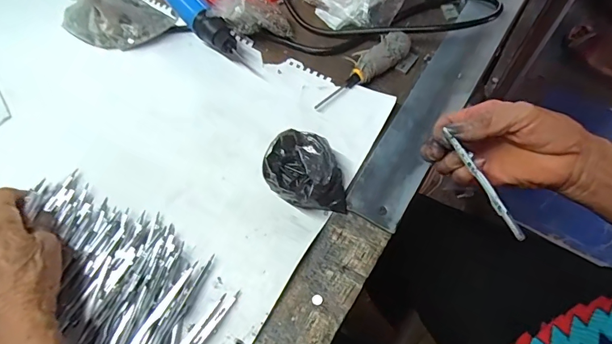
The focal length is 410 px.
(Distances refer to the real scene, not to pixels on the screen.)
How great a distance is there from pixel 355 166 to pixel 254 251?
0.121 metres

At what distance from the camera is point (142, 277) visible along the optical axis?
1.105 feet

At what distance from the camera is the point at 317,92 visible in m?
0.429

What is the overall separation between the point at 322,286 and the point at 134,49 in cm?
33.7

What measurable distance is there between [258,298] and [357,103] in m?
0.211

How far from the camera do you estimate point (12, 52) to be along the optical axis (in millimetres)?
480

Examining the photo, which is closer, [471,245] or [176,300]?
[176,300]

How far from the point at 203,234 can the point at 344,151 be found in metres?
0.151

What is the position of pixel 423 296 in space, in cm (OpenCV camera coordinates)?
(14.7, 15.6, 52.1)

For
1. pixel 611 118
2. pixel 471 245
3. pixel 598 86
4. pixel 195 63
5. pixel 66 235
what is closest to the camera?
pixel 66 235

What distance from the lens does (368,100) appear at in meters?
0.415

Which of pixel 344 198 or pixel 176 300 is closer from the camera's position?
pixel 176 300

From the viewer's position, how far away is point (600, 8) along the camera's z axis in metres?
1.322

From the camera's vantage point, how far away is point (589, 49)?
1220 mm

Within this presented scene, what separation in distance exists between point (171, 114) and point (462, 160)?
11.27 inches

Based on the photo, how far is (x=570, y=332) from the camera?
307 millimetres

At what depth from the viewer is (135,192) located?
1.270 feet

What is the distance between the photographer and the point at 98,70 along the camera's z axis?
460 mm

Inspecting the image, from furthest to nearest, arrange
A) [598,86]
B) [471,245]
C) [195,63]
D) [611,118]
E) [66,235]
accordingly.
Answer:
[598,86] > [611,118] > [471,245] > [195,63] > [66,235]

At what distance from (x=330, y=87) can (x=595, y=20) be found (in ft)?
4.367

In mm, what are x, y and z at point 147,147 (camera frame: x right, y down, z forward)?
(-157, -24, 412)

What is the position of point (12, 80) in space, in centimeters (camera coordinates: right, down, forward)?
(-32.8, -10.2, 46.2)

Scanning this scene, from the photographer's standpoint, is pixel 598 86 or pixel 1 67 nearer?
pixel 1 67
